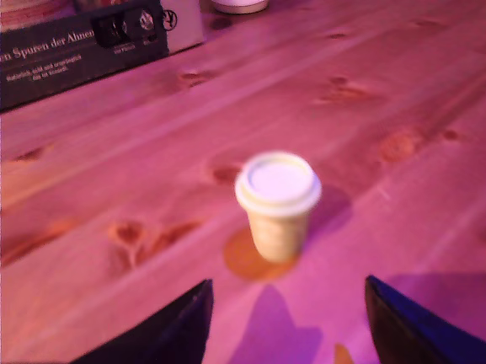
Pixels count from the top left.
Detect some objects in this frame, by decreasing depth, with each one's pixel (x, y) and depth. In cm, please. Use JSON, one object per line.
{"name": "black cardboard box", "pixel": [44, 59], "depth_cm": 29.2}
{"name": "small white cup", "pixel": [278, 191], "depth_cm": 15.5}

